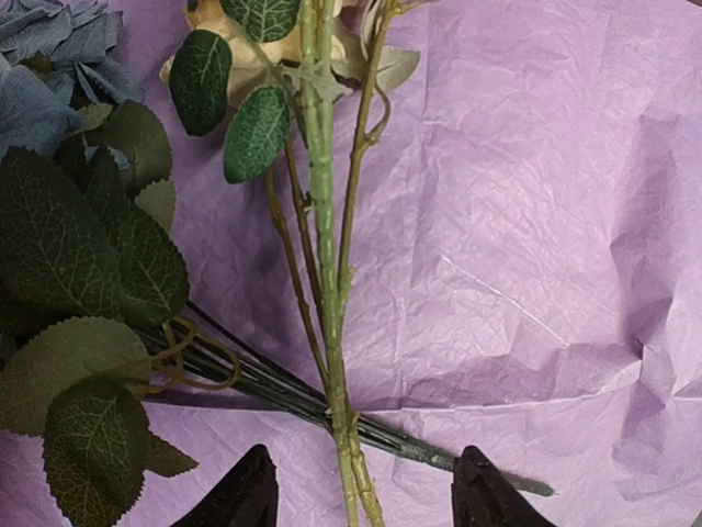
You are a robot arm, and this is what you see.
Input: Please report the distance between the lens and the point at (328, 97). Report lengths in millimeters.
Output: 96mm.
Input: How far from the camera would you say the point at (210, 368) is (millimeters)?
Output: 113mm.
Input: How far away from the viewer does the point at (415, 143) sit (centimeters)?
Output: 15.1cm.
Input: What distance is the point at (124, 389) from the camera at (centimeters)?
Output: 7.9cm.
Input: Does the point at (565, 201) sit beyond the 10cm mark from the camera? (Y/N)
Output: Y.
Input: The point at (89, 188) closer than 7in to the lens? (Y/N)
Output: Y.
